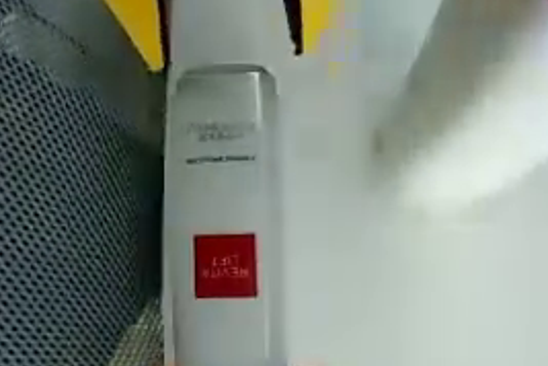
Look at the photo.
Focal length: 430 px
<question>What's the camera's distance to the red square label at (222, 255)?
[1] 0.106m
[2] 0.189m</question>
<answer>[1] 0.106m</answer>
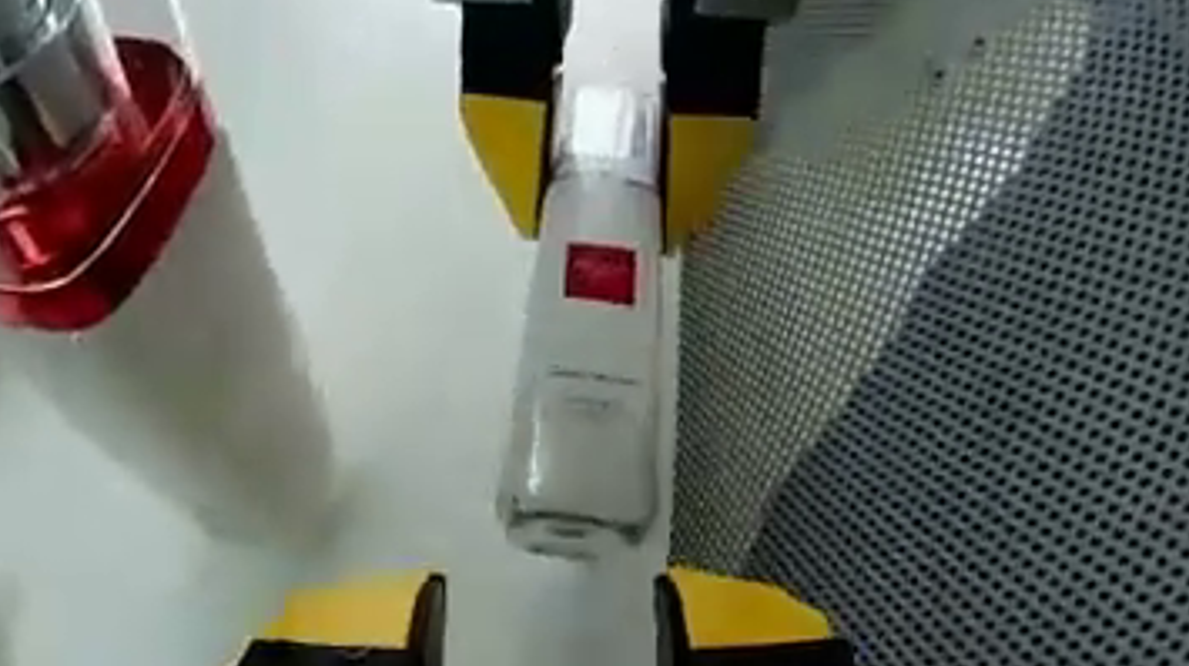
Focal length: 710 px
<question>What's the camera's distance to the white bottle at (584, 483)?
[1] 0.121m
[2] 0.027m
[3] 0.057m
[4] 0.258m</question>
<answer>[1] 0.121m</answer>
